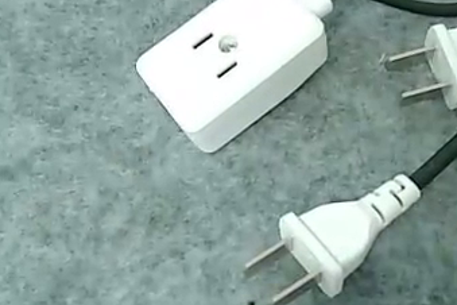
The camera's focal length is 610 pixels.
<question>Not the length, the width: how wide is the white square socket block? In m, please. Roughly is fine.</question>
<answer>0.03 meters</answer>
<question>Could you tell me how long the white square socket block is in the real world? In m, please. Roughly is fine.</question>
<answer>0.04 meters</answer>
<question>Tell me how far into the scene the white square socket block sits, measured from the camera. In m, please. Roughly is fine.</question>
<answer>0.15 meters</answer>
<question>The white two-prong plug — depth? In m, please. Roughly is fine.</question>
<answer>0.14 meters</answer>
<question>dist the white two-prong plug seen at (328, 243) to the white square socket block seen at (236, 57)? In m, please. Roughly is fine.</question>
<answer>0.05 meters</answer>
